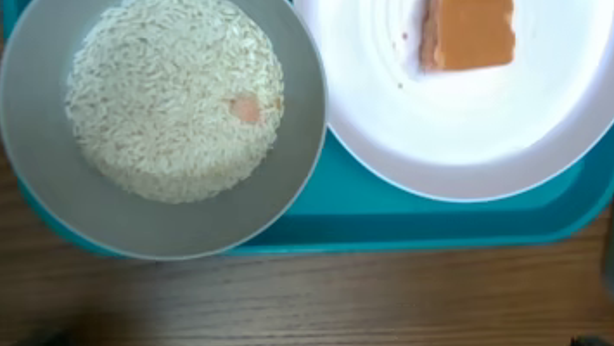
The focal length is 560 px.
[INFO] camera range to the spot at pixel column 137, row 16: 23.7 centimeters
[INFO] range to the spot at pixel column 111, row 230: 22.7 centimeters
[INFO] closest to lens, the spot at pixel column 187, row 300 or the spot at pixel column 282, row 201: the spot at pixel column 282, row 201
